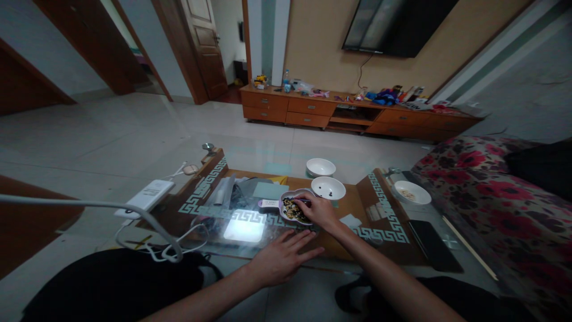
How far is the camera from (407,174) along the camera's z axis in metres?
1.31

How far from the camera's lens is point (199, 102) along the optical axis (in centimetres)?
227.6

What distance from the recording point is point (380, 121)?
169.2 cm

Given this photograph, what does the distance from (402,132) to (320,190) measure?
6.655 feet

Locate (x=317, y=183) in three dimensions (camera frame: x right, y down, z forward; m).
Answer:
(0.129, 0.111, 0.527)

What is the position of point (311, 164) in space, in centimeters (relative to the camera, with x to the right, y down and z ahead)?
(11.7, 1.4, 58.1)

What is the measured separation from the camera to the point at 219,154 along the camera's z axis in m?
0.79

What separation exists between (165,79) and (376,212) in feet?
10.28

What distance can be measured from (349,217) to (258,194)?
61.0 centimetres

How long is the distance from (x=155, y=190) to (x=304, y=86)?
5.791ft

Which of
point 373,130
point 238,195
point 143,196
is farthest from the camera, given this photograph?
point 373,130

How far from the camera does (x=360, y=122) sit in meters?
1.76

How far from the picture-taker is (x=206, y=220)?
1.940ft

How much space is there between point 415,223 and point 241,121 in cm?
223.4

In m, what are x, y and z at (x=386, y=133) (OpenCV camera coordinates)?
(1.370, -0.492, 1.859)

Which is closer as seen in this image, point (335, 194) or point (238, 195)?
point (335, 194)

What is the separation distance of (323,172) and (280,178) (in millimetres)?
396

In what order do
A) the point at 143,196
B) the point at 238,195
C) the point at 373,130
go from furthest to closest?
the point at 373,130, the point at 238,195, the point at 143,196

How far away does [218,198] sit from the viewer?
30.42 inches

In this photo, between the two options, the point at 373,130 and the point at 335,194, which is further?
the point at 373,130

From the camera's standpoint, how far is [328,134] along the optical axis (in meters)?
1.90

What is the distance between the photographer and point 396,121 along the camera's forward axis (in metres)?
1.66
